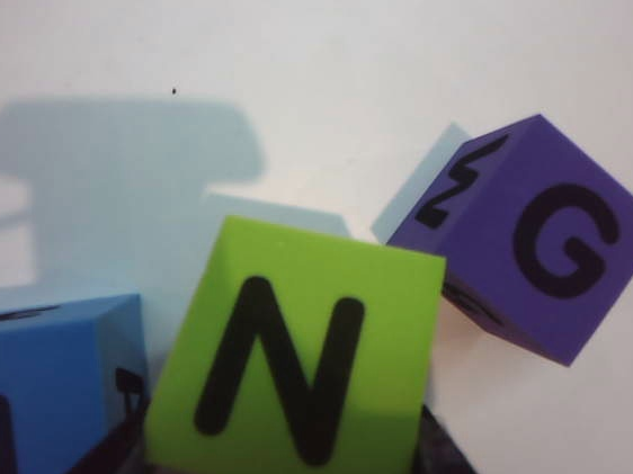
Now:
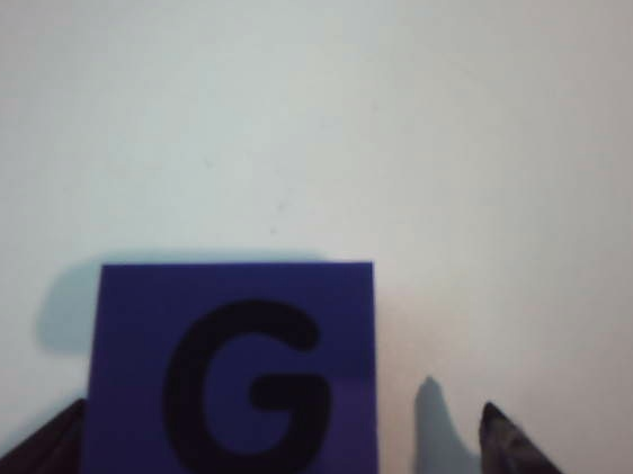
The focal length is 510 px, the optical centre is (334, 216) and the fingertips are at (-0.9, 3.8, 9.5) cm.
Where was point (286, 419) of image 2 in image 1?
[576, 267]
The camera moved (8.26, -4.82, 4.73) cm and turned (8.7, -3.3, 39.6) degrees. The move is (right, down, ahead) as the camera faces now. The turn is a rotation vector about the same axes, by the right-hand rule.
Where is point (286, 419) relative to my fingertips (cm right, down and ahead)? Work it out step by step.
In image 1: (576, 267)
Lens distortion: small
Without the rotation = (576, 267) rotated by (-8.7, 3.3, -39.6) degrees = (613, 160)
Disparity in x = 613 − 286 = 327 px
Pixels from centre = 613 − 334 = 279 px
Depth = (focal length × move right − pixels from centre × move ahead) ÷ disparity = (510 × 8.26 − 279 × 4.73) ÷ 327 = (4212.6 − 1319.67) ÷ 327 = 2892.93 ÷ 327 = 8.8 cm
Right of the camera = (x − centre x) × depth ÷ focal length = (286 − 334) × 8.8 ÷ 510 = -0.8 cm
Down from the camera = (y − centre y) × depth ÷ focal length = (419 − 216) × 8.8 ÷ 510 = 3.5 cm
Offset = (right, down, depth) − fingertips = (-0.8, 3.5, 8.8) − (-0.9, 3.8, 9.5) = (0.1, -0.3, -0.7) cm
Between the fingers? yes
